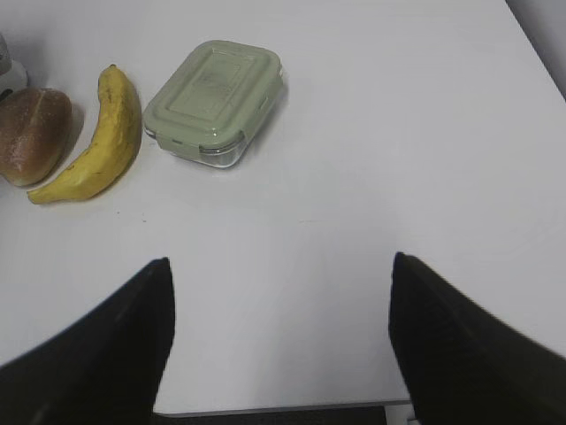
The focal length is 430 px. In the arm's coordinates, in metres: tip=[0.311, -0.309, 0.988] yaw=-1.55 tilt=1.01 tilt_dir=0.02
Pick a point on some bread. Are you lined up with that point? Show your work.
Bread: at (36, 119)
Going straight down, the gripper lands at: (274, 407)
Error right in the image ≈ -0.224 m
Error up in the image ≈ 0.249 m
Image right, in the arm's axes = (cos(yaw), sin(yaw)) = (cos(-1.55), sin(-1.55)) = (0.021, -1.000)
Image up, in the arm's axes = (-sin(yaw), cos(yaw)) = (1.000, 0.021)
Move = error right × image right + error up × image up = -0.224 × (0.021, -1.000) + 0.249 × (1.000, 0.021) = (0.244, 0.229) m
Target = tip + move = (0.311, -0.309) + (0.244, 0.229) = (0.555, -0.080) m
Distance to move = √(0.244² + 0.229²) = 0.335 m
Lined up (within 0.02 m)? 0.335 ≥ 0.02, so no
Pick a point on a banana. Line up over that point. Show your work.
Banana: at (112, 150)
Going straight down, the gripper lands at: (274, 407)
Error right in the image ≈ -0.153 m
Error up in the image ≈ 0.225 m
Image right, in the arm's axes = (cos(yaw), sin(yaw)) = (cos(-1.55), sin(-1.55)) = (0.021, -1.000)
Image up, in the arm's axes = (-sin(yaw), cos(yaw)) = (1.000, 0.021)
Move = error right × image right + error up × image up = -0.153 × (0.021, -1.000) + 0.225 × (1.000, 0.021) = (0.222, 0.158) m
Target = tip + move = (0.311, -0.309) + (0.222, 0.158) = (0.533, -0.151) m
Distance to move = √(0.222² + 0.158²) = 0.272 m
Lined up before the move (within 0.02 m)? 0.272 ≥ 0.02, so no
